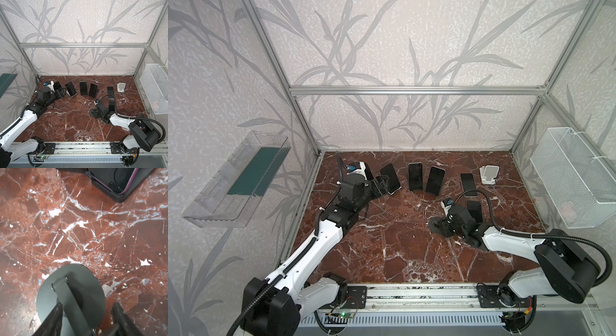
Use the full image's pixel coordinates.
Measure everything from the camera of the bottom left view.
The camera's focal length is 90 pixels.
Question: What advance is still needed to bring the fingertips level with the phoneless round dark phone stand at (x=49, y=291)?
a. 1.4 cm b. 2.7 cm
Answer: b

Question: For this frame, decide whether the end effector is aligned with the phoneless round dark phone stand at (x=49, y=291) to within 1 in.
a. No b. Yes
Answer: a

